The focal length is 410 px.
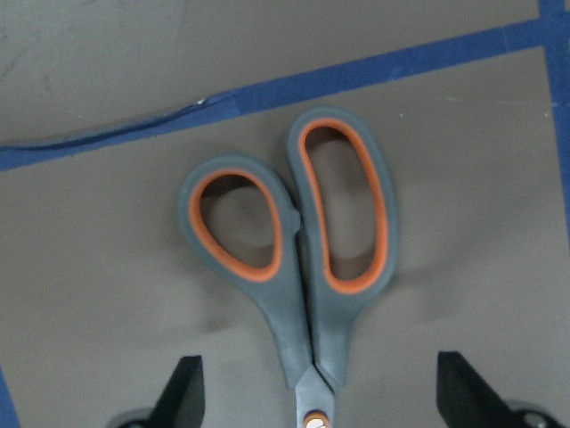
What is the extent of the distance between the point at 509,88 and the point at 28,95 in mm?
175

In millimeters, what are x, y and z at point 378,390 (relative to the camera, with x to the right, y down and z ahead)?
(38, 71, 168)

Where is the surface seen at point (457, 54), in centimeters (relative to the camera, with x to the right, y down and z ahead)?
(6.2, -5.9, 15.0)

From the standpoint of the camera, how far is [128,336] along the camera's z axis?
16.1cm

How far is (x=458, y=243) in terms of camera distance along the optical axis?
0.161 meters

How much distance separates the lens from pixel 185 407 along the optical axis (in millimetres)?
122

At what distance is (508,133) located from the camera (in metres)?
0.155

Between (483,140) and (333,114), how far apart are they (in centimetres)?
5.8

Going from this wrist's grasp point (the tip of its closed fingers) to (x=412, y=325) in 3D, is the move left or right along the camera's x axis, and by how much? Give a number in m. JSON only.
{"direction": "right", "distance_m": 0.038}

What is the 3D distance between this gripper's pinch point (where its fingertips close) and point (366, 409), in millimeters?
31

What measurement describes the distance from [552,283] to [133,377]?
171 millimetres

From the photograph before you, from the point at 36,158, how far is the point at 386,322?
0.481 feet

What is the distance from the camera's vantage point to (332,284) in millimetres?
150

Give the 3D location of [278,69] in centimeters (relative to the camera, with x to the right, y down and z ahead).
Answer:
(-0.3, -5.3, 14.9)

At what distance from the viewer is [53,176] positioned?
5.98 inches

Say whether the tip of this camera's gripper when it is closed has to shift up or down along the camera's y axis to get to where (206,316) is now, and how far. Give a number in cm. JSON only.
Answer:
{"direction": "up", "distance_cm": 1.8}

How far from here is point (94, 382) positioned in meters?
0.164

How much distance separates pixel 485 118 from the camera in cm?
15.4

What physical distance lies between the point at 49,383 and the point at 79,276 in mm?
46

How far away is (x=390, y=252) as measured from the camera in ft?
0.502

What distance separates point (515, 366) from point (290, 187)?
118mm

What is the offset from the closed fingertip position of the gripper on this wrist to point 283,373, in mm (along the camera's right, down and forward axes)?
(-13, 2, -3)
